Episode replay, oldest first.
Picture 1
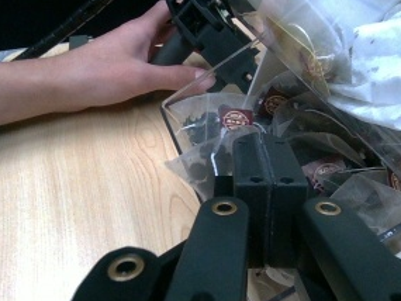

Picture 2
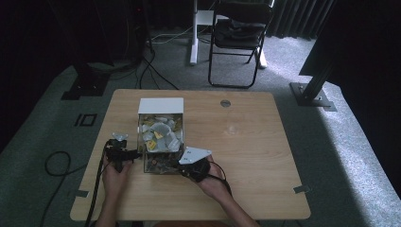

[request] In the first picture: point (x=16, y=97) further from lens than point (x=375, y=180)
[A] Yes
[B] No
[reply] A
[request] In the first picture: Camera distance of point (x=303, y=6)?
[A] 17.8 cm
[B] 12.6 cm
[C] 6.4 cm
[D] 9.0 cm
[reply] D
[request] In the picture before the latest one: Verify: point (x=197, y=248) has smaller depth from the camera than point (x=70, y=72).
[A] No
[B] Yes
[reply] B
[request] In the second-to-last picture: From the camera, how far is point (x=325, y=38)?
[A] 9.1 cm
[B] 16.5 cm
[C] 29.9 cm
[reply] A
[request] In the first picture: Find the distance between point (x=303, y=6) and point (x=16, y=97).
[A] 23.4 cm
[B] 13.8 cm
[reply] A
